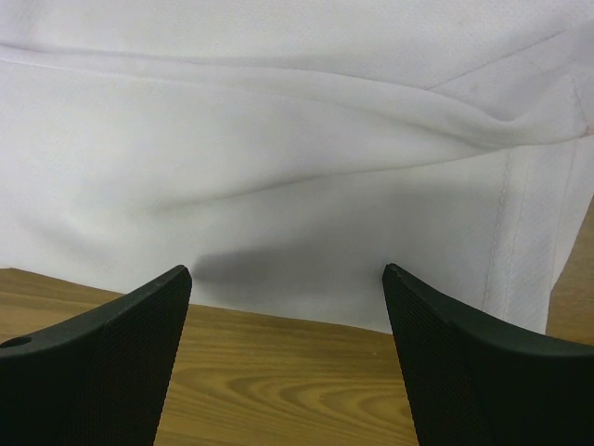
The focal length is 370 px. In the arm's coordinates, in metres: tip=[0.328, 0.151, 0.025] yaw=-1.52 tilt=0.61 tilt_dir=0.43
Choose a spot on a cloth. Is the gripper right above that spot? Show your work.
Cloth: at (279, 148)
Spot straight below the gripper: (293, 260)
Error right in the picture ≈ -0.004 m
Error up in the picture ≈ 0.048 m
Picture right, in the arm's axes = (cos(yaw), sin(yaw)) = (cos(-1.52), sin(-1.52)) = (0.051, -0.999)
Picture up, in the arm's axes = (-sin(yaw), cos(yaw)) = (0.999, 0.051)
Move = error right × picture right + error up × picture up = -0.004 × (0.051, -0.999) + 0.048 × (0.999, 0.051) = (0.048, 0.006) m
New position = tip + move = (0.328, 0.151) + (0.048, 0.006) = (0.376, 0.157) m
Length of the move = √(0.048² + 0.006²) = 0.048 m
Lined up (within 0.02 m)? 0.048 ≥ 0.02, so no
